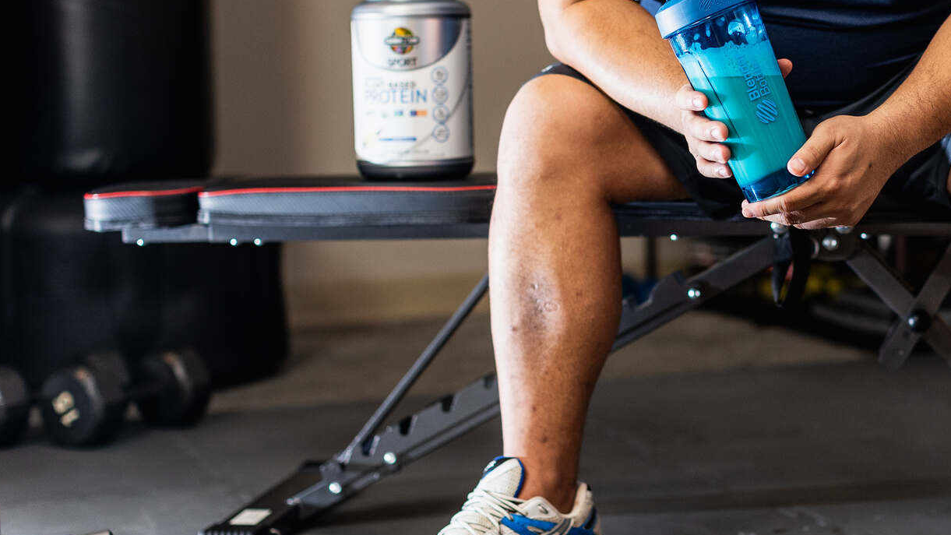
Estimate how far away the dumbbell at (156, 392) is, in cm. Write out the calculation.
Opposite edges: (40, 412), (209, 375)
True size ≈ 28.5 cm
Size in the image = √((209 - 40)² + (412 - 375)²) = 173 px
Focal length ≈ 1360 px
Depth = focal length · true size / size in the image = 1360 · 28.5 / 173 = 224.0 cm
